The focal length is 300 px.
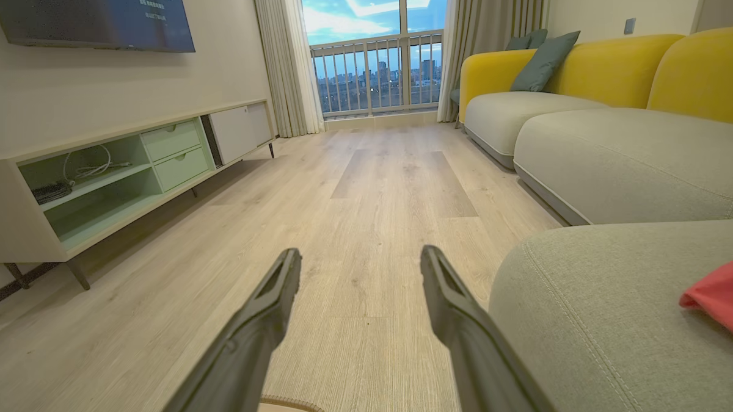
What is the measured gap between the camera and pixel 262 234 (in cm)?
139.8

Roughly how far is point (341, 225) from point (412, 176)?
0.75 m

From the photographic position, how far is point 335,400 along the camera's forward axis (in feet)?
2.09

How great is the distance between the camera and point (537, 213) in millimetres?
1308

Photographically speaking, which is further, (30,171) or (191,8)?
(191,8)

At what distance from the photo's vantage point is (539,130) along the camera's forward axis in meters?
1.39

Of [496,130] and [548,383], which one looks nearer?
[548,383]

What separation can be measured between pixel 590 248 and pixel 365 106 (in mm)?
4057

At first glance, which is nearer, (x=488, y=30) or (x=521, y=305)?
(x=521, y=305)

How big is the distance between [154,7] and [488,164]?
231.2 cm

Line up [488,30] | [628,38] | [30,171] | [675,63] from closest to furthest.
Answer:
[30,171] → [675,63] → [628,38] → [488,30]

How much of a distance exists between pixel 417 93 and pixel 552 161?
319.9 cm

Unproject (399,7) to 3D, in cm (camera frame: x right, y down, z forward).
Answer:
(42.1, -250.4, 384.1)

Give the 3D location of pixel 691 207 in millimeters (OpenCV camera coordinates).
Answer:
(688, 2, 637)

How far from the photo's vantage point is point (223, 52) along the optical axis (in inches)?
107.25

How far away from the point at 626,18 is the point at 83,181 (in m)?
3.33

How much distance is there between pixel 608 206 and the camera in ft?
2.93

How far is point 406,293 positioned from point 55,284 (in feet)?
4.64

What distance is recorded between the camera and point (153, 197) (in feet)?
4.76

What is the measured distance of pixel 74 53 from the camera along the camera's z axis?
4.480ft

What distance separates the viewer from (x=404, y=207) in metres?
1.53

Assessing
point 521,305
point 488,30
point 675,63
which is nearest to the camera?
point 521,305

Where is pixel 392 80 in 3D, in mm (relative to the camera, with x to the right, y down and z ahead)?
(348, -1680, 4101)
